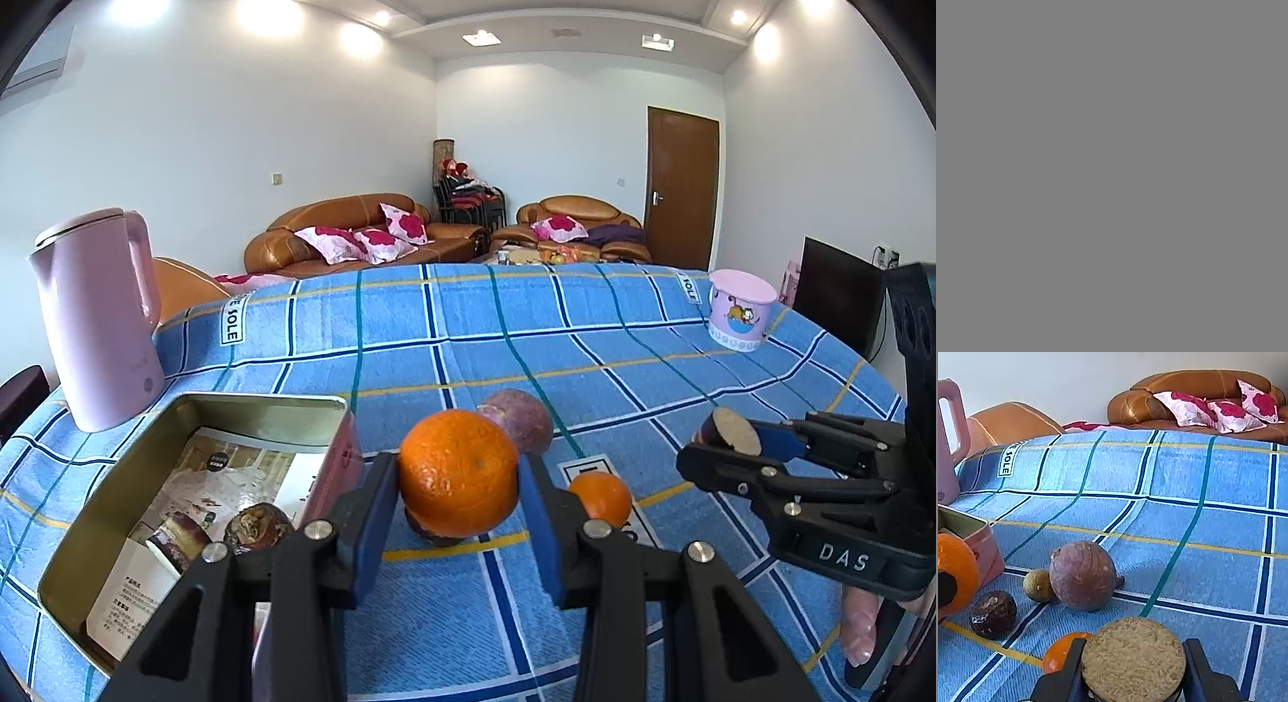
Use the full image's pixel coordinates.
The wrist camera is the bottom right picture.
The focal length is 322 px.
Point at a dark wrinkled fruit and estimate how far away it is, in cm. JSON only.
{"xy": [993, 614], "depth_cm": 20.4}
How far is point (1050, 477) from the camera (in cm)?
43.0
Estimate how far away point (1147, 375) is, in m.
2.46
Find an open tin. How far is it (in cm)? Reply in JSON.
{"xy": [983, 547], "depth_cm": 25.6}
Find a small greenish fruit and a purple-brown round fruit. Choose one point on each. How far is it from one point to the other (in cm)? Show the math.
Small greenish fruit: pixel (1037, 584), depth ≈ 22.9 cm
Purple-brown round fruit: pixel (1081, 574), depth ≈ 20.5 cm
Gap across the image ≈ 3.8 cm
Depth gap = 22.9 - 20.5 = 2.4 cm
Total distance = √(gap across the image² + depth gap²) = √(3.8² + 2.4²) = 4.5 cm
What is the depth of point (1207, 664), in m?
0.09
